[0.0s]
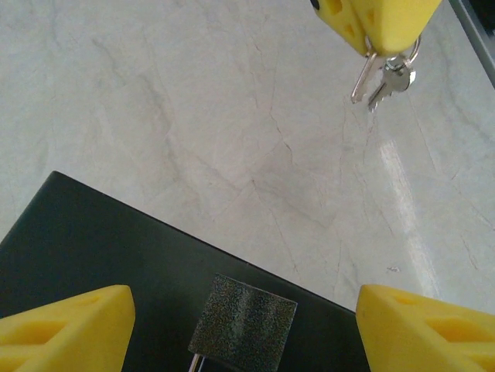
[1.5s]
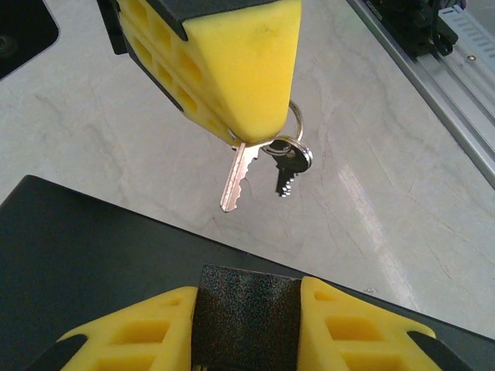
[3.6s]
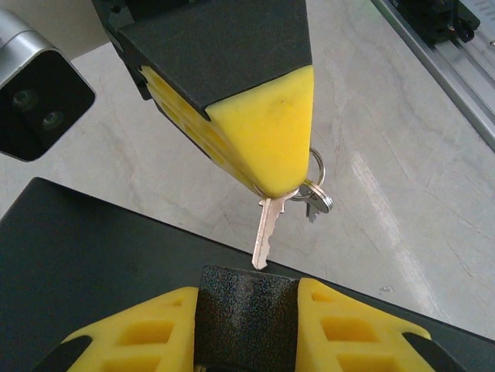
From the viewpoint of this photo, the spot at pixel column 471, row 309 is 24.8 cm away.
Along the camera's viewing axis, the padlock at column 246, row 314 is 8.5 cm out.
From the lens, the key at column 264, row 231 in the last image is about 9.6 cm away.
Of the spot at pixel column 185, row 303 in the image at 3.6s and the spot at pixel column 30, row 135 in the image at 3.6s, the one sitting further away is the spot at pixel column 30, row 135 in the image at 3.6s.
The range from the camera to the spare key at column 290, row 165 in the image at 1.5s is 11.0 cm.
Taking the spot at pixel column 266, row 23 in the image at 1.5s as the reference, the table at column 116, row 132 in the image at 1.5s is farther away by 27.9 cm.
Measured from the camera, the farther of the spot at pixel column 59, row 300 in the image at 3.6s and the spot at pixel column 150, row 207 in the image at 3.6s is the spot at pixel column 150, row 207 in the image at 3.6s.
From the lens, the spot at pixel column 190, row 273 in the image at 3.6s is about 10.9 cm away.
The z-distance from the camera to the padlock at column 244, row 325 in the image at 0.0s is 10.2 cm.
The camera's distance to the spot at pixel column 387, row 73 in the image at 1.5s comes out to 38.4 cm.
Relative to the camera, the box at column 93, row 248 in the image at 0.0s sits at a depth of 12.9 cm.
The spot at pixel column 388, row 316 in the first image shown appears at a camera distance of 7.5 cm.
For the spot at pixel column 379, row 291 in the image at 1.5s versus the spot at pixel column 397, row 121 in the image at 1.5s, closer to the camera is the spot at pixel column 379, row 291 in the image at 1.5s.
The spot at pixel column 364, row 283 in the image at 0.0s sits 27.9 cm from the camera.
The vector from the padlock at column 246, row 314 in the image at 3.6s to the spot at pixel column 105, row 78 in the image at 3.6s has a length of 40.8 cm.
